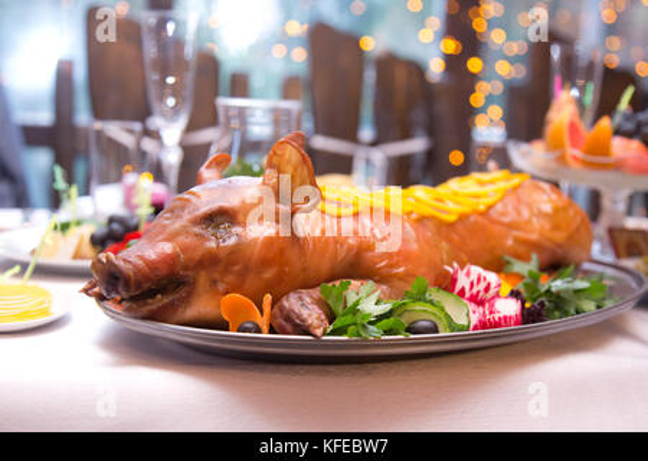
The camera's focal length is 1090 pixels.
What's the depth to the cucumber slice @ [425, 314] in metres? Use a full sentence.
The cucumber slice @ [425, 314] is at a depth of 0.81 meters.

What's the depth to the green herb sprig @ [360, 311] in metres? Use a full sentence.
The green herb sprig @ [360, 311] is at a depth of 0.80 meters.

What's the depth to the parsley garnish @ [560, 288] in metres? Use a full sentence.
The parsley garnish @ [560, 288] is at a depth of 0.91 meters.

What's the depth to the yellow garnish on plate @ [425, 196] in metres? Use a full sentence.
The yellow garnish on plate @ [425, 196] is at a depth of 0.98 meters.

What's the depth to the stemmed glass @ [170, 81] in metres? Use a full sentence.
The stemmed glass @ [170, 81] is at a depth of 1.26 meters.

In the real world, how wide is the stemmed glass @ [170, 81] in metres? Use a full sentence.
Measured across, the stemmed glass @ [170, 81] comes to 0.05 meters.

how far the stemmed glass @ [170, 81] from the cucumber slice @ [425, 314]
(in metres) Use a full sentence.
The distance from the stemmed glass @ [170, 81] to the cucumber slice @ [425, 314] is 0.57 meters.

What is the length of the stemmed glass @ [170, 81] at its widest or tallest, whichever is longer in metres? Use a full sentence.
Judging from the image, the stemmed glass @ [170, 81] is about 0.21 meters long.

